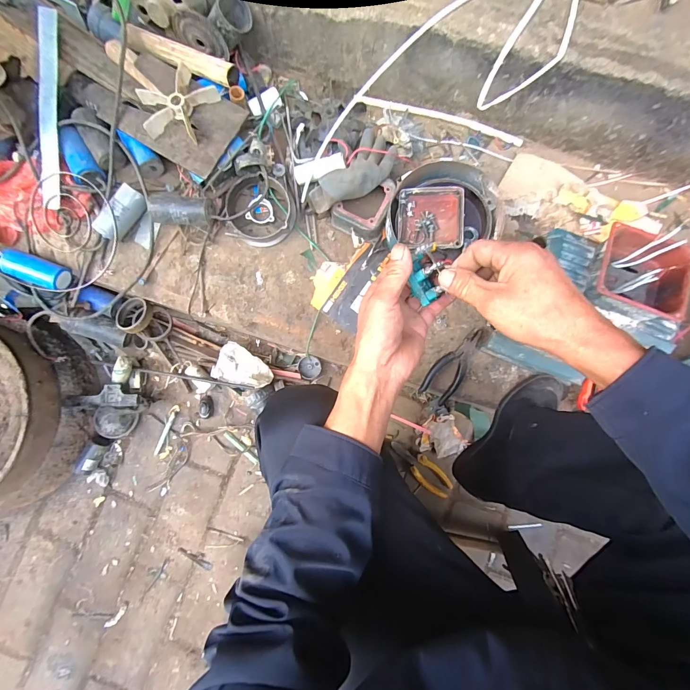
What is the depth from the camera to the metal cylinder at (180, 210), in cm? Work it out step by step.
Edges: (147, 206), (213, 213)
Real span across the view: about 12.5 cm
Span in pixels = sqrt((213 - 147)^2 + (213 - 206)^2) = 66 px
Focal length: about 330 px
Distance = focal length * real span / span in pixels = 330 * 12.5 / 66 = 62.5 cm
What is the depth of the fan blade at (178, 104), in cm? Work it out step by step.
Edges: (136, 94), (220, 95)
Real span across the view: about 14.7 cm
Span in pixels = sqrt((220 - 136)^2 + (95 - 94)^2) = 84 px
Distance = focal length * real span / span in pixels = 330 * 14.7 / 84 = 57.8 cm
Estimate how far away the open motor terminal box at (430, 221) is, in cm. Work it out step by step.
Edges: (396, 217), (464, 217)
Real span across the view: about 11.8 cm
Span in pixels = 464 - 396 = 68 px
Distance = focal length * real span / span in pixels = 330 * 11.8 / 68 = 57.3 cm
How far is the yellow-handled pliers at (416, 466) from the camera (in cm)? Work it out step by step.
Edges: (389, 442), (450, 493)
Real span across the view: about 18.1 cm
Span in pixels = sqrt((450 - 389)^2 + (493 - 442)^2) = 80 px
Distance = focal length * real span / span in pixels = 330 * 18.1 / 80 = 74.7 cm
